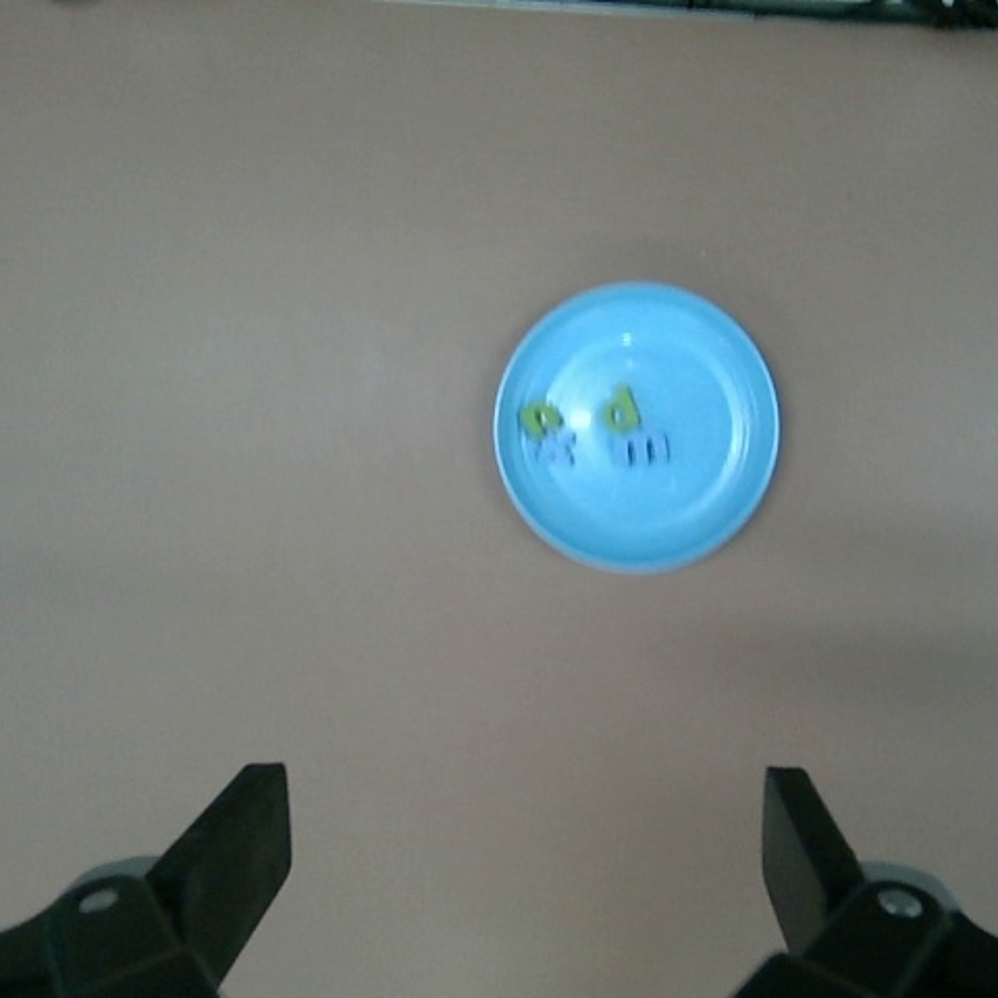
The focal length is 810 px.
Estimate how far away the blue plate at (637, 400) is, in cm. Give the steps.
Actual size ≈ 20.2 cm
Edge pixels: (636, 283), (636, 570)
Size in the image = 570 − 283 = 287 px
Depth = focal length × actual size / size in the image = 810 × 20.2 / 287 = 57.0 cm
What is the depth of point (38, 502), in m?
0.627
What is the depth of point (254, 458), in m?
0.612
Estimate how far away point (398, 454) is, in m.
0.603
